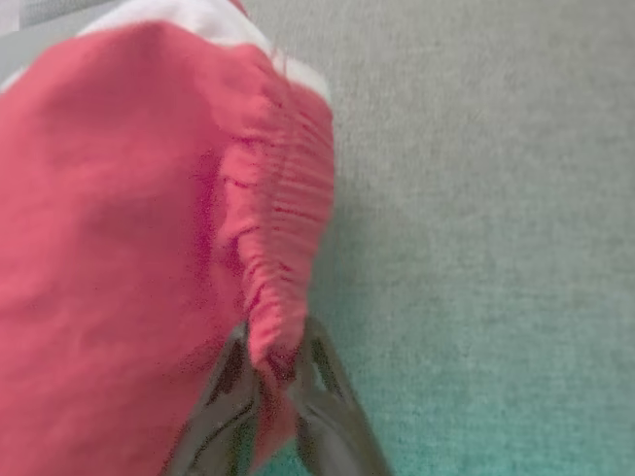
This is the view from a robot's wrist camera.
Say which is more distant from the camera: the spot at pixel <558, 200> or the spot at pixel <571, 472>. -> the spot at pixel <558, 200>
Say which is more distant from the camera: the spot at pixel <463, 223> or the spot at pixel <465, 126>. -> the spot at pixel <465, 126>
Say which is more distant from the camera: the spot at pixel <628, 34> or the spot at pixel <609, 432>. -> the spot at pixel <628, 34>
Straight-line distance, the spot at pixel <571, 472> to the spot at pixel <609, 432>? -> ~1.2 cm
